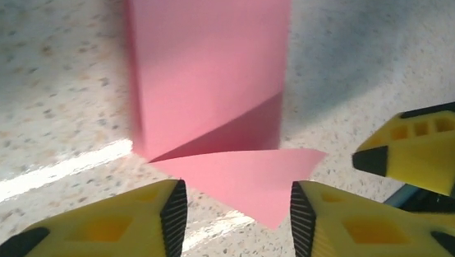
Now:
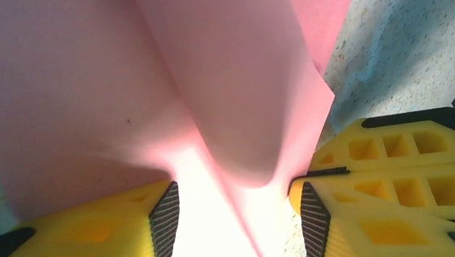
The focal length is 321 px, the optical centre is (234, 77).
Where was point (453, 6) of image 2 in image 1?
[392, 7]
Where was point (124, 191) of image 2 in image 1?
on the gripper
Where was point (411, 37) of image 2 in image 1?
[359, 32]
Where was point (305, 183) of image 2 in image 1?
on the gripper
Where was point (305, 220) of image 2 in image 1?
on the gripper
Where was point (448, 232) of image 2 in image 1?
on the gripper
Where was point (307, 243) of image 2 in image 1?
on the gripper
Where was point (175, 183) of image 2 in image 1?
on the gripper
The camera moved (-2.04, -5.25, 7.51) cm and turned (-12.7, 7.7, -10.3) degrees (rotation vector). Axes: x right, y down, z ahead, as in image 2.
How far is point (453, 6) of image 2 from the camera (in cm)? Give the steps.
In image 1: (392, 7)
Lens distortion: small
With the camera's turn undone = (392, 7) rotated by (12.7, -7.7, 10.3) degrees = (366, -39)
Disparity in x = 366 - 453 = -87 px
Pixels from centre = 366 - 234 = 132 px
Depth = (focal length · move right - pixels from centre · move ahead) / disparity = (321 · (-2.04) - 132 · 7.51) / (-87) = (-654.84 - 991.32) / (-87) = -1646.16 / (-87) = 18.9 cm
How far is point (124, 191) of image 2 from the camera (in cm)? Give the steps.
In image 1: it moves with the camera, so can't triangulate
Estimated depth ≈ 8.0 cm
